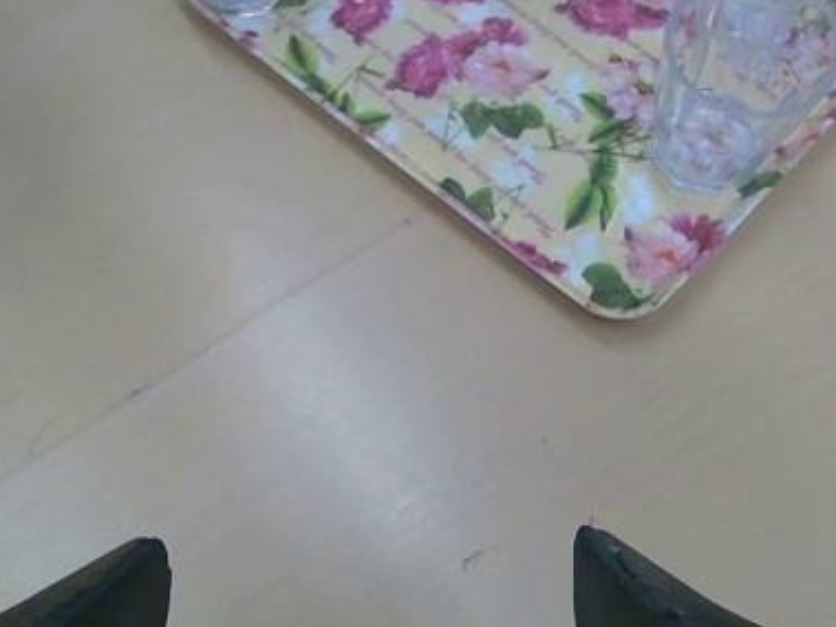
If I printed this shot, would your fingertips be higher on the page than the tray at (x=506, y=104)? no
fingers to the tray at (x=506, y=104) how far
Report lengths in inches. 12.0in
